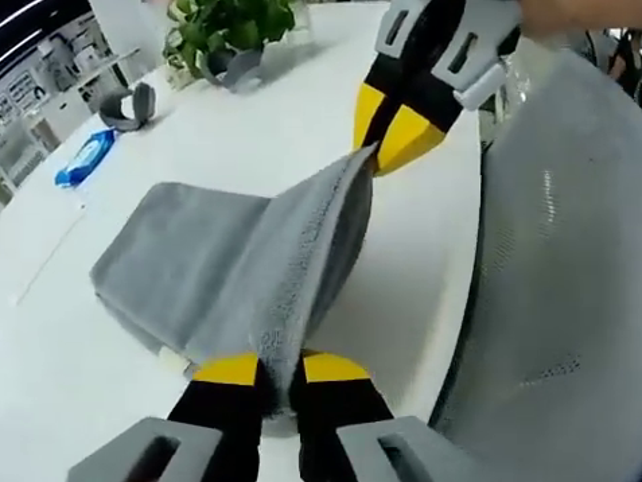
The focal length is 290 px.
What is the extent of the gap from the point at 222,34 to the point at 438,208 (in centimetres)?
58.7

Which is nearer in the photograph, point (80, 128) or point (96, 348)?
point (96, 348)

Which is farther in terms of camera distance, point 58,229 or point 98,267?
point 58,229

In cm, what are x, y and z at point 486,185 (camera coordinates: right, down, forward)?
(20.4, -6.4, 30.1)

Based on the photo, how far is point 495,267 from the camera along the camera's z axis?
9.07 inches

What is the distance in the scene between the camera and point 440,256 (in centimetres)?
25.8

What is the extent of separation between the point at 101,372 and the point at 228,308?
0.17 m

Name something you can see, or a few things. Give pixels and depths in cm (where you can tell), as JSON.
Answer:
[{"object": "potted plant", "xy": [230, 15], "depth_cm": 46.4}, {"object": "grey towel", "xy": [226, 264], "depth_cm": 26.8}, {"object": "blue packet", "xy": [85, 159], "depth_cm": 45.6}, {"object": "white round table", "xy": [46, 353]}, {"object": "grey roll", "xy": [125, 107]}]

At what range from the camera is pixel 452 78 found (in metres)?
0.12

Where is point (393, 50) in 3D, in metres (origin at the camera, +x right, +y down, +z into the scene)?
(0.046, -0.111, 0.137)

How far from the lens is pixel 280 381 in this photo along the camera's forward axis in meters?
0.10

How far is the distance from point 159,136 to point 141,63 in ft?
10.24

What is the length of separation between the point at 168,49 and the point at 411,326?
79.5 cm

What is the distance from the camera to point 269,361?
4.00 inches

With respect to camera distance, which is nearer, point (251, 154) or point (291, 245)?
point (291, 245)

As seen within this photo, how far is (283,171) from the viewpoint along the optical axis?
354 millimetres

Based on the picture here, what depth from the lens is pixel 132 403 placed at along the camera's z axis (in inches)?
7.70

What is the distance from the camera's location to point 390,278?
25.2 centimetres
